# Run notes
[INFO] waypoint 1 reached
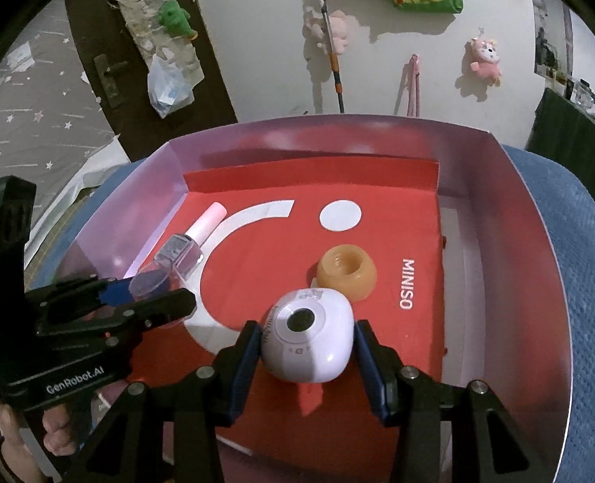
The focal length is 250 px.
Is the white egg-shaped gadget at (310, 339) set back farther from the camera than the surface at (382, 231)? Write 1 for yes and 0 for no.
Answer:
0
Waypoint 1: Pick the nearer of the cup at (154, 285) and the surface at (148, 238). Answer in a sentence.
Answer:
Of the surface at (148, 238) and the cup at (154, 285), the one nearer the lens is the cup at (154, 285).
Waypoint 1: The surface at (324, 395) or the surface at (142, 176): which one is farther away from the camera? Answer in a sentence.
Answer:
Of the surface at (324, 395) and the surface at (142, 176), the more distant from the viewpoint is the surface at (142, 176).
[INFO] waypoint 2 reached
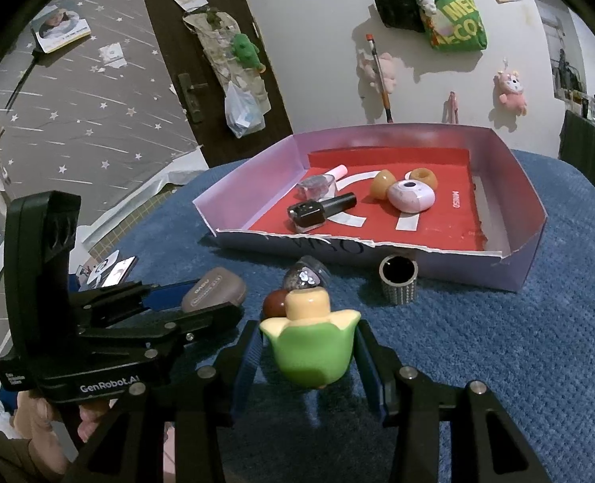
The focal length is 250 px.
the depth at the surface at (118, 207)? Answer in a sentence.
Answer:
Relative to the camera, the surface at (118, 207) sits at a depth of 64.9 cm.
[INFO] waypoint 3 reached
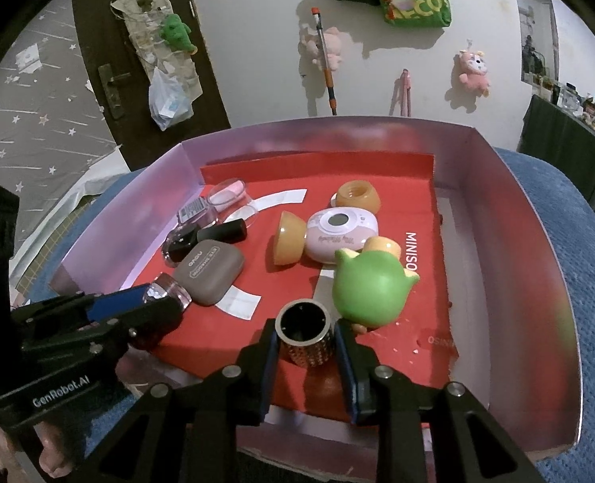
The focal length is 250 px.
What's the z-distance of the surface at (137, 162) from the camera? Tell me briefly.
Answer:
The camera depth at the surface at (137, 162) is 81.2 cm.
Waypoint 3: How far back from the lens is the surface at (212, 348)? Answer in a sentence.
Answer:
Measured from the camera, the surface at (212, 348) is 13.6 cm away.
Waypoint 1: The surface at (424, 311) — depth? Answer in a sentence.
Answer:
The camera is separated from the surface at (424, 311) by 12.3 cm.
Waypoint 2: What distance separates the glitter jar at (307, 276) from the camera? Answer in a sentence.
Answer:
Relative to the camera, the glitter jar at (307, 276) sits at a depth of 17.7 cm.
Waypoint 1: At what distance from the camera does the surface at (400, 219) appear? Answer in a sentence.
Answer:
The camera sees the surface at (400, 219) at a depth of 16.9 cm.
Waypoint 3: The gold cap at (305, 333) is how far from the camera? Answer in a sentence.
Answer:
Along the camera's viewing axis, the gold cap at (305, 333) is 12.2 cm out.
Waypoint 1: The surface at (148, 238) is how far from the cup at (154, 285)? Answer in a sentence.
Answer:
The cup at (154, 285) and the surface at (148, 238) are 11.7 cm apart.
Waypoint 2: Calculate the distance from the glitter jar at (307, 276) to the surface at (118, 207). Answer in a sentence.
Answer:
The glitter jar at (307, 276) and the surface at (118, 207) sit about 77.8 cm from each other.
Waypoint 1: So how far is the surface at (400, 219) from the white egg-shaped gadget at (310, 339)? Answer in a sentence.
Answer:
distance from the surface at (400, 219) to the white egg-shaped gadget at (310, 339) is roughly 11.5 cm
